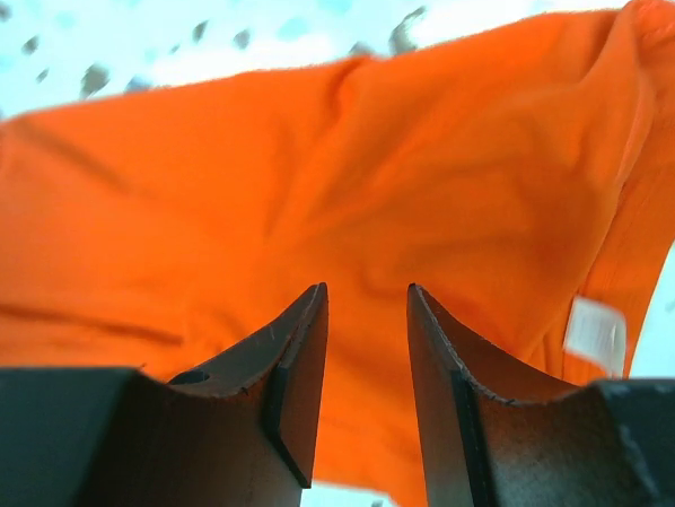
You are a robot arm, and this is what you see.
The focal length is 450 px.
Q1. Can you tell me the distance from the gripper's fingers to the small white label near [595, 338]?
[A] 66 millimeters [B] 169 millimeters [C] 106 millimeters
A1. [C] 106 millimeters

